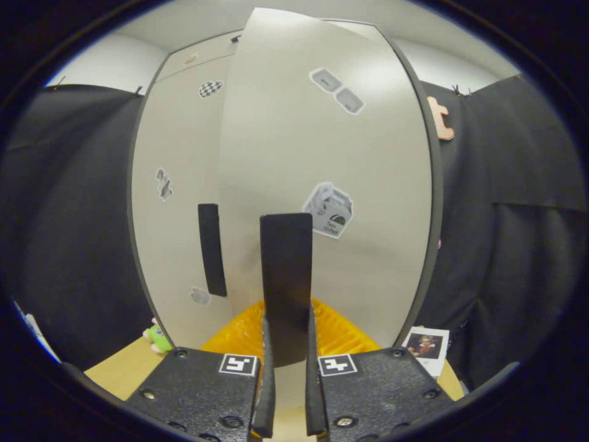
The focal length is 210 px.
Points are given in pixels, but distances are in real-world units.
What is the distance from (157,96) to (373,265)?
49.4 cm

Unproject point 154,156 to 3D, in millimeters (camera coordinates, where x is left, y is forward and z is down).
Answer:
(241, 270, -129)

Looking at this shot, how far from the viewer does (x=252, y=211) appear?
145 millimetres

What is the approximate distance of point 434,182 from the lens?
0.609 feet

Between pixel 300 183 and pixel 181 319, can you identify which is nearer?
pixel 300 183

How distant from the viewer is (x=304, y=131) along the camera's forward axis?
0.472ft

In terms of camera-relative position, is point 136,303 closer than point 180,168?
No

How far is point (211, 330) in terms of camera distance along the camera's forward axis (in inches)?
12.45

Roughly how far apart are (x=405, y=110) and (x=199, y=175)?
0.285 m

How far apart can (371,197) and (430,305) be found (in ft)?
3.220

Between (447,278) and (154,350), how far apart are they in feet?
4.242

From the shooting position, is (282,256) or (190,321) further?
(190,321)

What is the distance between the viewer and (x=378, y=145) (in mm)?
164

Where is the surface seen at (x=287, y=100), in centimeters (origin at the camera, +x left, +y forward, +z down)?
(0.5, 13.6, -11.1)

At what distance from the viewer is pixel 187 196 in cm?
26.7

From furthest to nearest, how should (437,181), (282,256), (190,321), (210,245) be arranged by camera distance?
(190,321), (210,245), (437,181), (282,256)

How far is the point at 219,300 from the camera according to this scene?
295 mm

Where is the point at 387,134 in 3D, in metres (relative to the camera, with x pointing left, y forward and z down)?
(-0.092, 0.165, -0.097)

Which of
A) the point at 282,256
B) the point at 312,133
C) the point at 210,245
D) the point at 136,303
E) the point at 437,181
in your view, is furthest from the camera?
the point at 136,303

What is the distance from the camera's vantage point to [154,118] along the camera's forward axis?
260mm

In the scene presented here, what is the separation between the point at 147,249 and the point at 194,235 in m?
0.131

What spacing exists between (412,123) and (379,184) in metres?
0.100

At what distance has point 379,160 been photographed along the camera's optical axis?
167 mm
